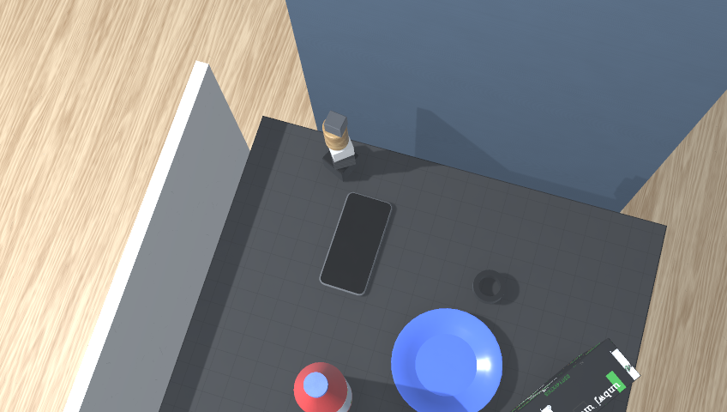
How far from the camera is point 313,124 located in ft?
6.933

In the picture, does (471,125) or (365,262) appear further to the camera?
(471,125)

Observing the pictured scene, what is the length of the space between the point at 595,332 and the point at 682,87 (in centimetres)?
37.7

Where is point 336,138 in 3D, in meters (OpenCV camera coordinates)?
(-0.038, -0.094, 1.272)

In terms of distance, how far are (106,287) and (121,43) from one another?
59.4 centimetres

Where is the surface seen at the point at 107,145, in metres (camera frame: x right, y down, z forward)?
(-0.594, -0.140, 2.119)

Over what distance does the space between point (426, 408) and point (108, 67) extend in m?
1.274

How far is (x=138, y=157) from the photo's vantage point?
210.8 centimetres

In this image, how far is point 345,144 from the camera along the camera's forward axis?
131.4cm

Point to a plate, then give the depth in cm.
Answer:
(447, 362), 133.2 cm

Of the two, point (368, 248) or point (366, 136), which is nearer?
point (368, 248)

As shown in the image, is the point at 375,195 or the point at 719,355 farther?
the point at 719,355

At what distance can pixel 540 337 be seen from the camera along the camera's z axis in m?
1.341

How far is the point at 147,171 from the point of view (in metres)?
2.098

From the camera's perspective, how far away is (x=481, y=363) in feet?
4.354

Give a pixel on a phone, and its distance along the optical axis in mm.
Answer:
(356, 244), 1382 mm

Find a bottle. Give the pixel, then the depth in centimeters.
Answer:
[322, 389], 111.5 centimeters

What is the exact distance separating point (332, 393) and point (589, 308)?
1.417ft

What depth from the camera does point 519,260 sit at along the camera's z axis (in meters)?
1.374

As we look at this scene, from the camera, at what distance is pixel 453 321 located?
133.9 cm

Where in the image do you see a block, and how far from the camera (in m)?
[335,124], 1.243 m
